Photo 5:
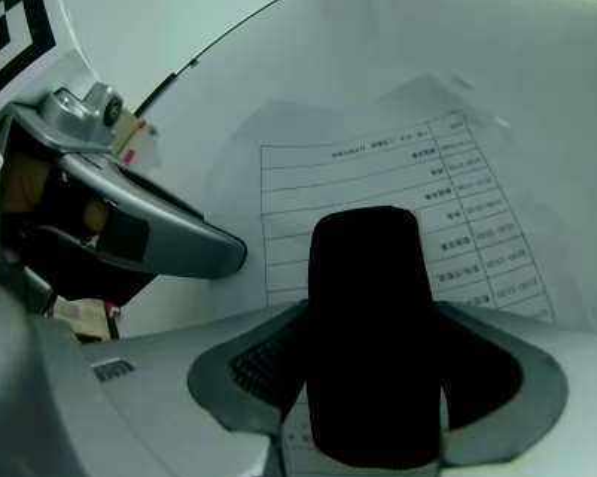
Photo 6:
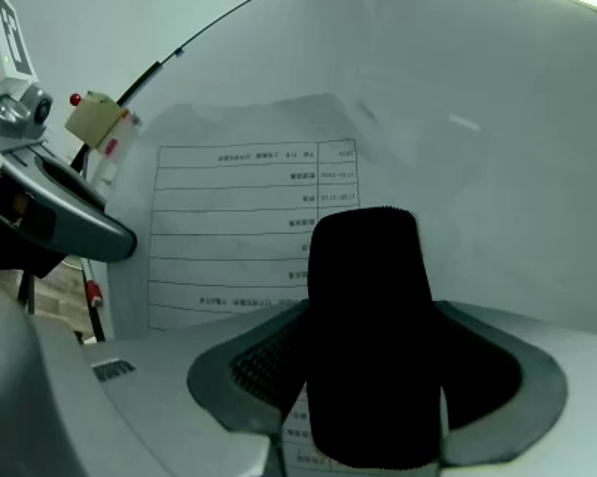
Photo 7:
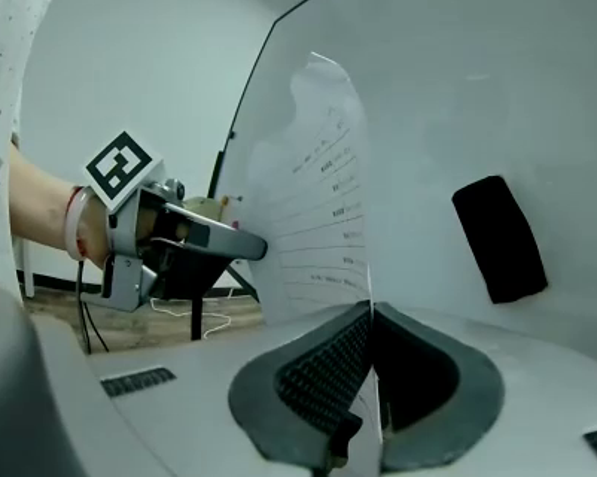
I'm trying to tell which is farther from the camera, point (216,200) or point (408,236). point (216,200)
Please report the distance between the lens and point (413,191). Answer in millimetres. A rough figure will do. 235
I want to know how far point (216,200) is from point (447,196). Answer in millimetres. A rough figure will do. 762
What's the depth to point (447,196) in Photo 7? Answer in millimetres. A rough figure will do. 201
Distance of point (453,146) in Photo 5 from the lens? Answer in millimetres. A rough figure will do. 114
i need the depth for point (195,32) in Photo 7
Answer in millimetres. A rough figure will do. 1519
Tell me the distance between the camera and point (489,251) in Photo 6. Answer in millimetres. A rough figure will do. 95
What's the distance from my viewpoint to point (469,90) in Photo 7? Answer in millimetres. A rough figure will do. 171
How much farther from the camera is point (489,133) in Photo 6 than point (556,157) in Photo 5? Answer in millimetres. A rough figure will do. 34
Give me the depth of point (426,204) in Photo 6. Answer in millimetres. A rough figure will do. 117
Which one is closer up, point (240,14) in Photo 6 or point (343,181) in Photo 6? point (343,181) in Photo 6
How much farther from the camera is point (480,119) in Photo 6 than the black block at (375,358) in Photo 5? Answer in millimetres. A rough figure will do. 21
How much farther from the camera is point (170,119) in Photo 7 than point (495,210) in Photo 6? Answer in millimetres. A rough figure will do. 1648
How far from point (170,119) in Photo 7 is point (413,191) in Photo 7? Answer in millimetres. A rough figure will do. 2168
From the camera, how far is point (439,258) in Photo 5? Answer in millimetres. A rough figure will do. 103
